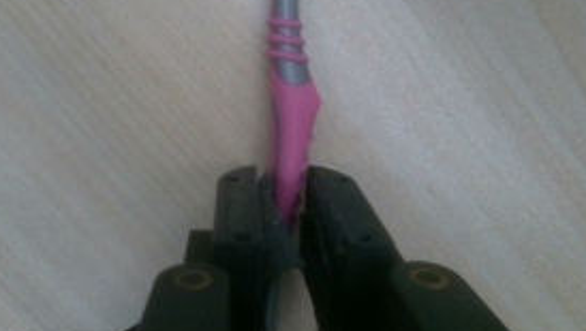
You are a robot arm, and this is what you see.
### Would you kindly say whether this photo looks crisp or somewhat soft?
The photo looks somewhat soft, without much fine detail.

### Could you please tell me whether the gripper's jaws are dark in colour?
Yes, the gripper's jaws are dark.

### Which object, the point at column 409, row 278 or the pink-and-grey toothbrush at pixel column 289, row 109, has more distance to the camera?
The pink-and-grey toothbrush at pixel column 289, row 109

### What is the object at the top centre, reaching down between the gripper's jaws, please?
A pink and grey toothbrush

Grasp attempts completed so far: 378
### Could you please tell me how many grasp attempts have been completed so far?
378 grasp attempts

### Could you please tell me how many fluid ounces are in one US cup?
There are 8 US fluid ounces in one US cup.

